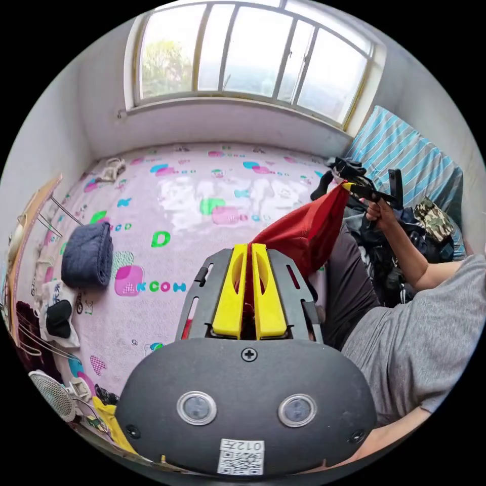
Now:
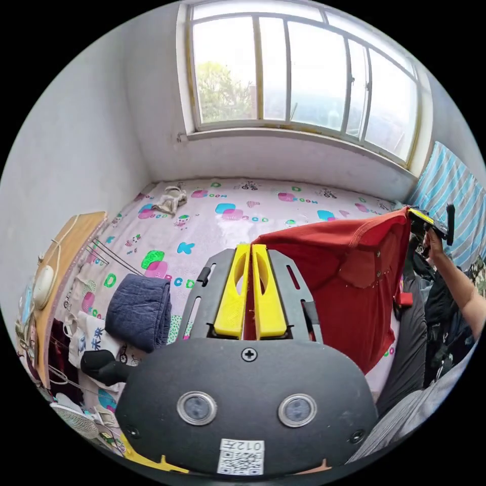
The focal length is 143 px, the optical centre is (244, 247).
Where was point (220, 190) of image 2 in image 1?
[156, 155]
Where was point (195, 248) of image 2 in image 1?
[132, 201]
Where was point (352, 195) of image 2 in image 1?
[282, 151]
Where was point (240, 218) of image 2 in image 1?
[172, 173]
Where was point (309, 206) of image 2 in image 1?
[236, 160]
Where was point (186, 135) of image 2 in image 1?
[126, 111]
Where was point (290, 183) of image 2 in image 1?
[220, 143]
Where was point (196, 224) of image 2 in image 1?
[133, 183]
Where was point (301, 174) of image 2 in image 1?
[232, 135]
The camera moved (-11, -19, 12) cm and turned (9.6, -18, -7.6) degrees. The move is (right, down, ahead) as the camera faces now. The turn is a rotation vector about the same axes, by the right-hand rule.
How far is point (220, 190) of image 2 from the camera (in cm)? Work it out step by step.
Match in image 1: (156, 155)
Lens distortion: too large to triangulate
Estimated depth ≈ 98.9 cm
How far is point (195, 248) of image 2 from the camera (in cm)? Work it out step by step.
Match in image 1: (132, 201)
Lens distortion: too large to triangulate
Estimated depth ≈ 63.3 cm
